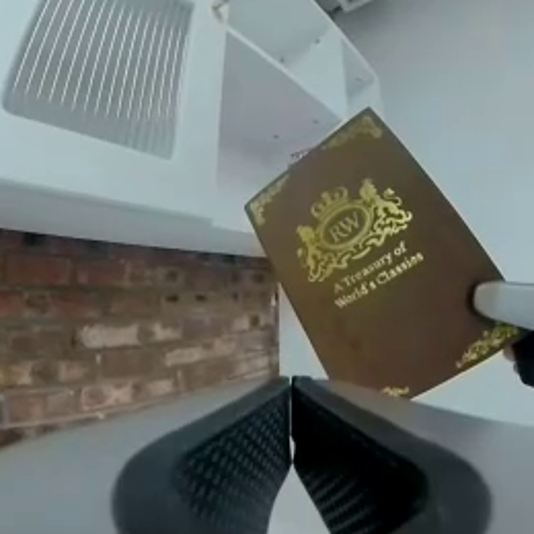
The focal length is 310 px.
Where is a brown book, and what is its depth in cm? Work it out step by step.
Position in the image: (380, 265)
Endpoints: (302, 324), (457, 212)
Span in the image = √((457 − 302)² + (324 − 212)²) = 191 px
True span ≈ 14.9 cm
Depth = focal length × true span / span in the image = 310 × 14.9 / 191 = 24.2 cm
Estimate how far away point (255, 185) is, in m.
0.801
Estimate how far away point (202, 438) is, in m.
0.064
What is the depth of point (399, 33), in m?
1.291
